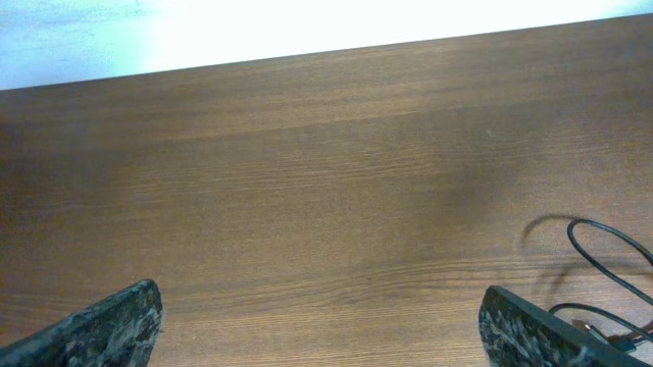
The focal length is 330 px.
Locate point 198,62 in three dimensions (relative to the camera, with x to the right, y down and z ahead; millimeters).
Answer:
(-232, -219, 593)

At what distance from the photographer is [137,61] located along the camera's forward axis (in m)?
0.58

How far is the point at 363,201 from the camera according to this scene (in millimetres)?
482

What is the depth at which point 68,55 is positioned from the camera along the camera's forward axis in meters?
0.55

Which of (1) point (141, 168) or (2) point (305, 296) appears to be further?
(1) point (141, 168)

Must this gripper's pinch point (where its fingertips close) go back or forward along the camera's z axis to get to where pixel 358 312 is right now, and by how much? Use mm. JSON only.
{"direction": "forward", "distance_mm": 332}

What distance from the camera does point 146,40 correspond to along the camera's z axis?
1.763 ft

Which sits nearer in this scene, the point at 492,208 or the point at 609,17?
the point at 492,208

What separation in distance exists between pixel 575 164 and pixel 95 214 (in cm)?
72.5

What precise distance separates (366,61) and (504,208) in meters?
0.33

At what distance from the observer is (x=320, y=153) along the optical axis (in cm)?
51.7

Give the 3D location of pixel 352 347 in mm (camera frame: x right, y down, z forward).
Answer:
(31, 204, 412)

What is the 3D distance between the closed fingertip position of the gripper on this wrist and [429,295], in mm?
374

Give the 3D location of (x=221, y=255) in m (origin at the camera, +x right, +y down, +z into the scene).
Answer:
(-0.149, 0.101, 0.469)

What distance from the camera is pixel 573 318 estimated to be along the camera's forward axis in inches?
15.94

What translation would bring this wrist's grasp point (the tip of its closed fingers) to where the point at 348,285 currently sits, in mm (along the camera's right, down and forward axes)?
(29, 101, 345)

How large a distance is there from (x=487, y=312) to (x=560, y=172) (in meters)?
0.48

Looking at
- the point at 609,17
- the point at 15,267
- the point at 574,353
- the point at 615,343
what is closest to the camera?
the point at 574,353

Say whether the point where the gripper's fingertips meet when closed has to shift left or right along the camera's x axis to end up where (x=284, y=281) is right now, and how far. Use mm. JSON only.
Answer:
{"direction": "left", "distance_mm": 58}

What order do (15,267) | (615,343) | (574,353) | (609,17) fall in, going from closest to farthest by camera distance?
(574,353), (615,343), (15,267), (609,17)

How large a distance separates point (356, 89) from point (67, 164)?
497 mm

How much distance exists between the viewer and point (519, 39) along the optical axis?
56.7 cm

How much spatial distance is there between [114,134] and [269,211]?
31.4cm

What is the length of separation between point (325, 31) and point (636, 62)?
506 millimetres

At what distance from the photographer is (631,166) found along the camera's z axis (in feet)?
1.54

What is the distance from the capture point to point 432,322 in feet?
1.36

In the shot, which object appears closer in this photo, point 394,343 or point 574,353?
point 574,353
